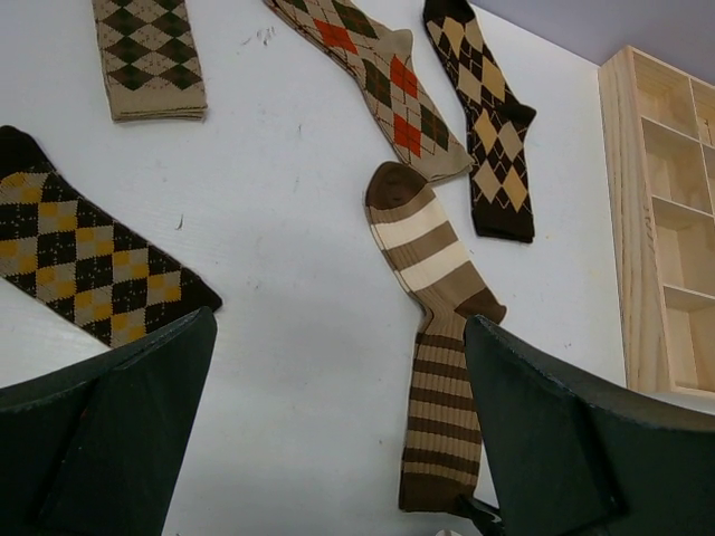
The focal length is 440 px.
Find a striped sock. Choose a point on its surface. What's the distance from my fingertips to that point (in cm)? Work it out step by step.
Where the fingertips would meet: pixel (338, 322), depth ≈ 14.9 cm
Striped sock: pixel (422, 250), depth ≈ 42.0 cm
Forward = object depth - fingertip depth = 42.0 - 14.9 = 27.1 cm
Right of the fingertips ≈ 7.0 cm
Down from the fingertips ≈ -3.7 cm
Straight-line distance = sqrt(forward^2 + right^2 + down^2) = sqrt(27.1^2 + 7.0^2 + (-3.7)^2) = 28.2 cm
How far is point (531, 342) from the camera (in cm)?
44.3
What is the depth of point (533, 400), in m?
0.092
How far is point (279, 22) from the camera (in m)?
0.438
